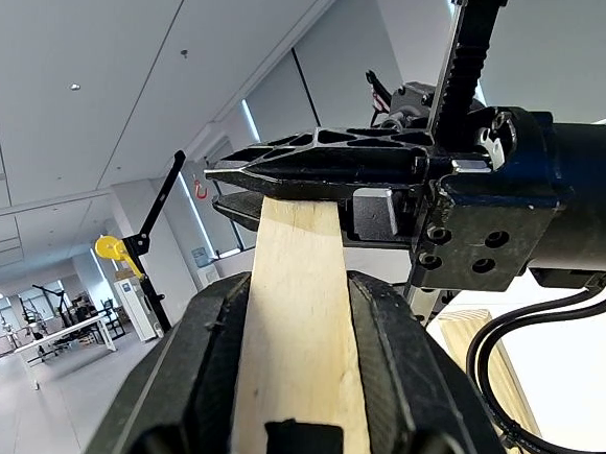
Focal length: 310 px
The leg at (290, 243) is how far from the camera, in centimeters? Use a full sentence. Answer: The z-distance from the camera to the leg at (290, 243) is 10.3 centimetres.
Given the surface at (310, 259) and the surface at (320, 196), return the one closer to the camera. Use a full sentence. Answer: Of the surface at (310, 259) and the surface at (320, 196), nearest the camera position is the surface at (310, 259).
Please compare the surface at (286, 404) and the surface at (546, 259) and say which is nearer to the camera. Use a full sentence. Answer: Between the surface at (546, 259) and the surface at (286, 404), the nearer to the camera turns out to be the surface at (286, 404).
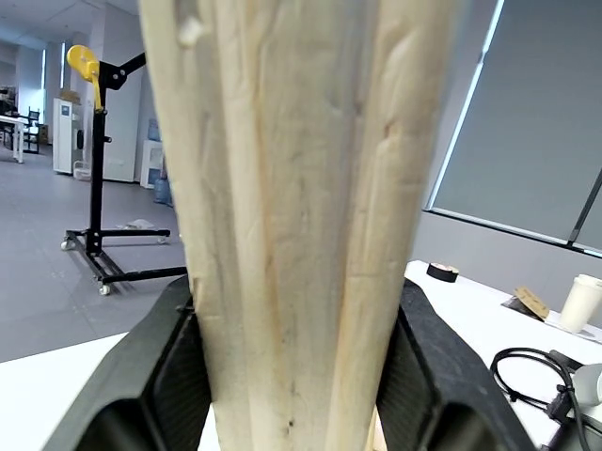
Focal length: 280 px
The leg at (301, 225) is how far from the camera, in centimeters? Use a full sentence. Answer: The z-distance from the camera to the leg at (301, 225) is 5.3 centimetres.
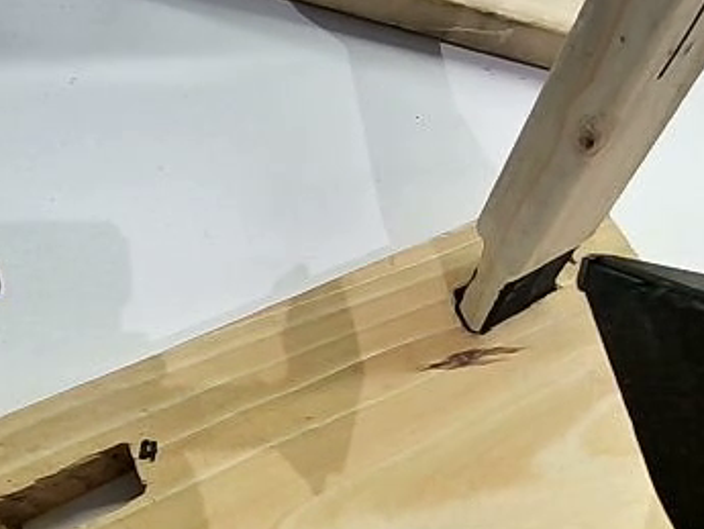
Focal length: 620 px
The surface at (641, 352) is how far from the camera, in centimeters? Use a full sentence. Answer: The z-distance from the camera to the surface at (641, 352) is 8.9 centimetres.
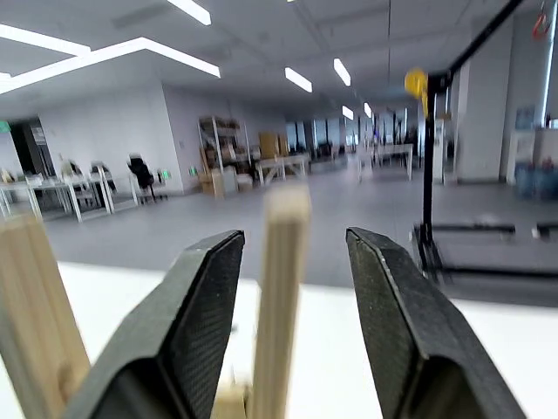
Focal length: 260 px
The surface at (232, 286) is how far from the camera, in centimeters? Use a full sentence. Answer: The z-distance from the camera to the surface at (232, 286) is 8.6 centimetres.
